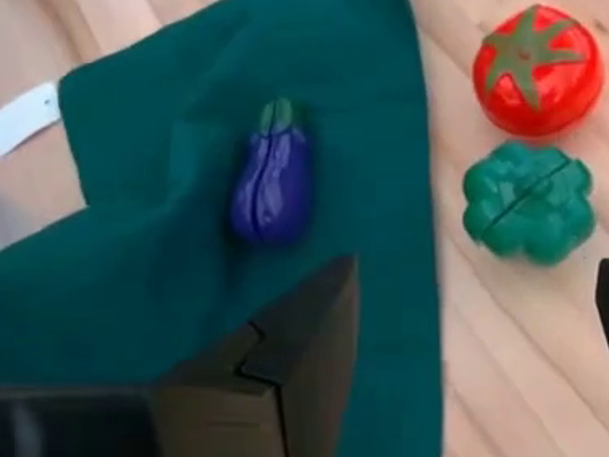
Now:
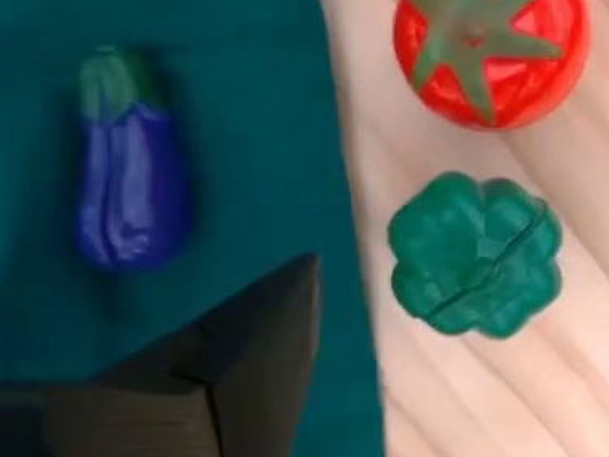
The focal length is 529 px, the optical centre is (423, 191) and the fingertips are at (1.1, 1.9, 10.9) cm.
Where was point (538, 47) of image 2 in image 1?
[567, 55]
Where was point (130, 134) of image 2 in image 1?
[282, 145]
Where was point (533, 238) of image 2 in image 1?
[570, 170]
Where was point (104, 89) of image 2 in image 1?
[275, 113]
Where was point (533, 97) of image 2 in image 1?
[567, 96]
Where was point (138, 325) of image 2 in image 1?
[243, 295]
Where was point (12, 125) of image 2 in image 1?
[208, 136]
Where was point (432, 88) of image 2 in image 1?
[497, 89]
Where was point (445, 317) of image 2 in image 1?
[501, 226]
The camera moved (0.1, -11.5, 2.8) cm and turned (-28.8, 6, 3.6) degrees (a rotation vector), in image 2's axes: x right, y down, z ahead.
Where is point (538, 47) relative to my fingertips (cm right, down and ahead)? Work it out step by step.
In image 1: (567, 55)
Lens distortion: small
Corrected for the turn = (567, 55) rotated by (28.8, -6, -3.6) degrees = (523, -308)
Shift in y = -308 − 47 = -355 px
Pixels from centre = -308 − 191 = -499 px
Depth = (focal length × move down − pixels from centre × move ahead) ÷ shift = (529 × (-11.5) − (-499) × 2.8) ÷ (-355) = (-6083.5 − (-1397.2)) ÷ (-355) = -4686.3 ÷ (-355) = 13.2 cm
Right of the camera = (x − centre x) × depth ÷ focal length = (538 − 423) × 13.2 ÷ 529 = 2.9 cm
Down from the camera = (y − centre y) × depth ÷ focal length = (47 − 191) × 13.2 ÷ 529 = -3.6 cm
Offset = (right, down, depth) − fingertips = (2.9, -3.6, 13.2) − (1.1, 1.9, 10.9) = (1.8, -5.5, 2.3) cm
Is that point where the fingertips would close? no
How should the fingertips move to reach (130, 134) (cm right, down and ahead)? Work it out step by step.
In image 1: (282, 145)
Lens distortion: small
Corrected for the turn = (282, 145) rotated by (28.8, -6, -3.6) degrees = (172, -157)
Shift in y = -157 − 134 = -291 px
Pixels from centre = -157 − 191 = -348 px
Depth = (focal length × move down − pixels from centre × move ahead) ÷ shift = (529 × (-11.5) − (-348) × 2.8) ÷ (-291) = (-6083.5 − (-974.4)) ÷ (-291) = -5109.1 ÷ (-291) = 17.6 cm
Right of the camera ≈ -9.9 cm
Down from the camera ≈ -1.9 cm
Offset = (right, down, depth) − fingertips = (-9.9, -1.9, 17.6) − (1.1, 1.9, 10.9) = (-11.0, -3.8, 6.7) cm
Is that point where the fingertips would close? no
